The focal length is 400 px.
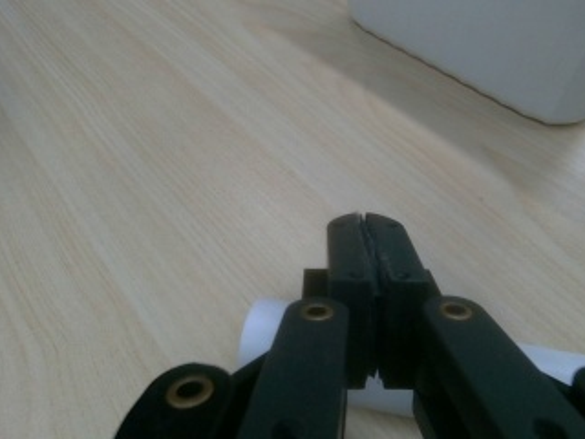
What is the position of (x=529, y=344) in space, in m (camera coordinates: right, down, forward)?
(0.077, 0.041, 0.123)

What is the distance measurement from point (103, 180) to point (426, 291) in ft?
0.510

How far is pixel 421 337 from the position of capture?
7.0 cm

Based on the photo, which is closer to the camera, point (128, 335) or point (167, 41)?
point (128, 335)

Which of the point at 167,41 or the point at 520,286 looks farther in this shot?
the point at 167,41

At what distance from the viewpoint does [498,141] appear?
0.555ft

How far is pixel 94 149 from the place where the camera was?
192mm

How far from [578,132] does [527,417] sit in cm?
16.9

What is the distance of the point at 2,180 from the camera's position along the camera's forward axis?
0.615 feet

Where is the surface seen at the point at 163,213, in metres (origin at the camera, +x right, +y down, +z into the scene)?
(-0.053, -0.003, 0.168)

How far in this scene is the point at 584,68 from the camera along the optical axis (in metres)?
0.140

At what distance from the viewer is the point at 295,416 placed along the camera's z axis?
0.161 feet

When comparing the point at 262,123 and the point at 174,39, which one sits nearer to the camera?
the point at 262,123

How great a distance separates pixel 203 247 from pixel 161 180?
4.1 centimetres

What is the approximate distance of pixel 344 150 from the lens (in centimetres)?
17.6

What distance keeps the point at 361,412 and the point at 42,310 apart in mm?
120

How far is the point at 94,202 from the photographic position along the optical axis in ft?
0.574

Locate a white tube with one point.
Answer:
[262, 330]
